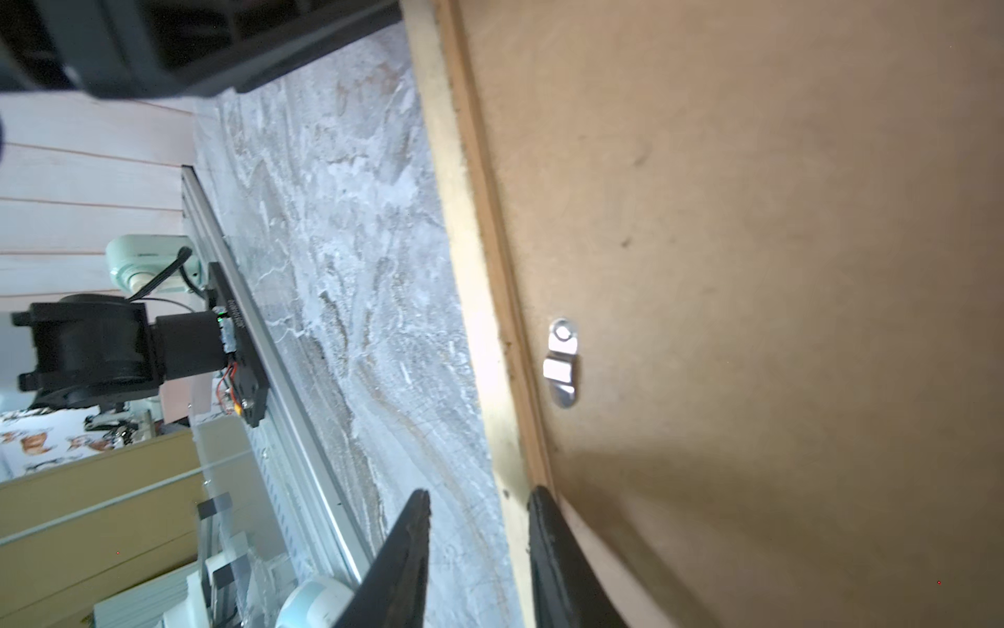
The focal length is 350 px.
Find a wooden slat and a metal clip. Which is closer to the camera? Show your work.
Wooden slat: pixel (102, 177), depth ≈ 49.1 cm
Metal clip: pixel (562, 336), depth ≈ 9.9 cm
Depths: 9.9 < 49.1
Answer: metal clip
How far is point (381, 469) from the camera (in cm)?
19.8
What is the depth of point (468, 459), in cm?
14.6
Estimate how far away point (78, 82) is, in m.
0.061
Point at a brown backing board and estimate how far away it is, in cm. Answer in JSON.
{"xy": [744, 162], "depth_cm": 6.3}
